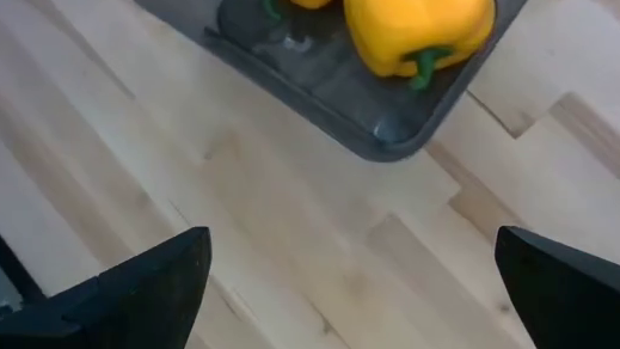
Which sits in front relative to the camera, the spot at pixel <38, 184> or the spot at pixel <229, 268>?
The spot at pixel <229, 268>
distance from camera to the spot at pixel <615, 20>?
Approx. 8.8 inches
Find the distance between the spot at pixel <440, 238> and the camera.
Approx. 10.0 inches
how far away is the spot at pixel <180, 128> from the camera in this shot
Approx. 12.1 inches
